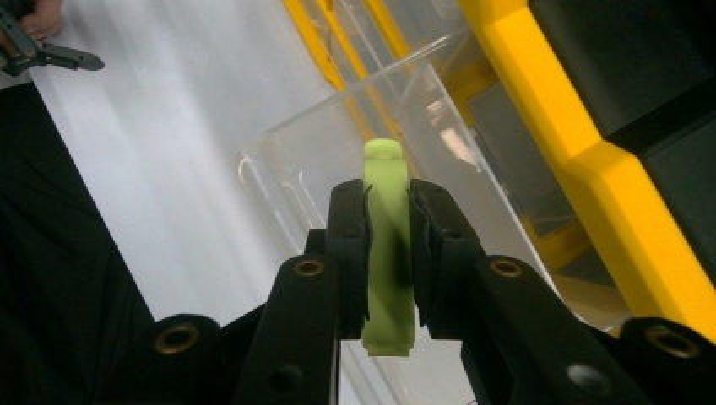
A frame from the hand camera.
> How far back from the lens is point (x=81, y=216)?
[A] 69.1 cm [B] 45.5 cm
[B]
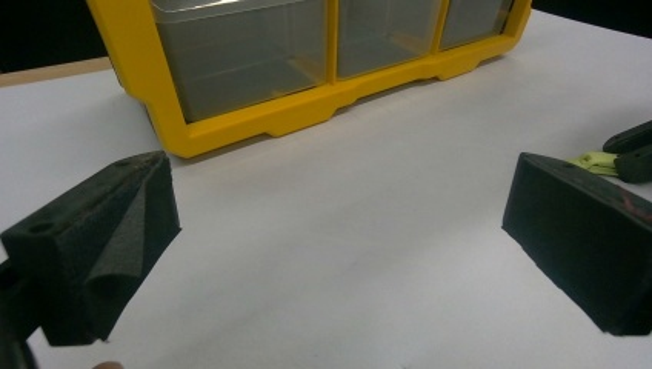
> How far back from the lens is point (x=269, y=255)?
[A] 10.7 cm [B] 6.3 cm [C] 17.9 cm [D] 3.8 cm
[C]
